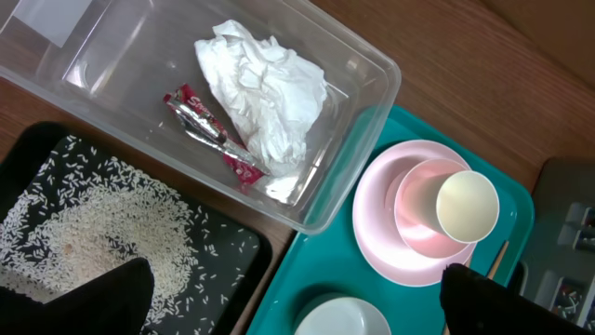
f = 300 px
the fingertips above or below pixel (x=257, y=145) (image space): Below.
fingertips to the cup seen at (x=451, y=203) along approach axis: 20.7 centimetres.
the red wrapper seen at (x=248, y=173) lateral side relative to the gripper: Left.
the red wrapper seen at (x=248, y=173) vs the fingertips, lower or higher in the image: Higher.
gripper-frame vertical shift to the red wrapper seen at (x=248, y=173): Down 8.4 centimetres.
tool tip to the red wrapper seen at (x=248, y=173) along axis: 23.5 centimetres.
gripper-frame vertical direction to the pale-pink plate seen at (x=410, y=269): Down.
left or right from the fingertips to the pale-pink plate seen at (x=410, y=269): Right.
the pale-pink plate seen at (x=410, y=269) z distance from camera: 39.4 centimetres.
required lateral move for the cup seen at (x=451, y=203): Right.
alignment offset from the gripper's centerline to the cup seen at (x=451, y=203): Right 16.5 centimetres; down 10.5 centimetres.
